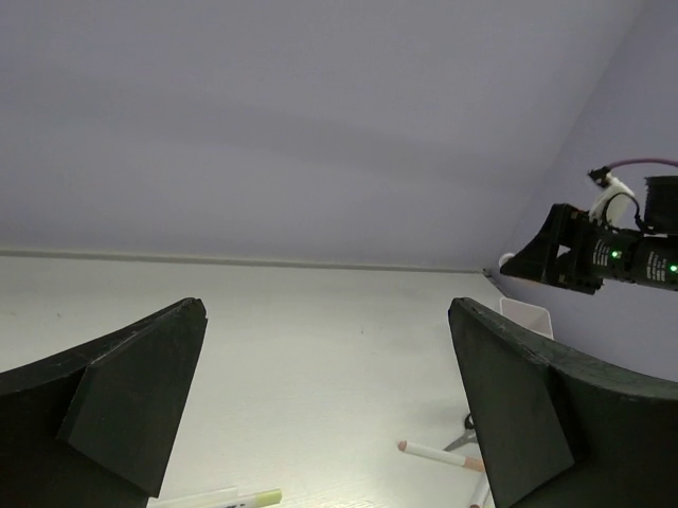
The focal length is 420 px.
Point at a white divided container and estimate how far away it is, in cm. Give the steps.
Pixel: (533, 318)
Edges: (499, 302), (551, 325)
Size in the image = √((551 - 499)² + (325 - 302)²) = 57 px
Physical size ≈ 10.0 cm
Distance = focal length × physical size / size in the image = 420 × 10.0 / 57 = 73.7 cm
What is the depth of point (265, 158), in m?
0.75
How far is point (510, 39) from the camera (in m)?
0.78
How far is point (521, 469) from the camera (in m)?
0.09
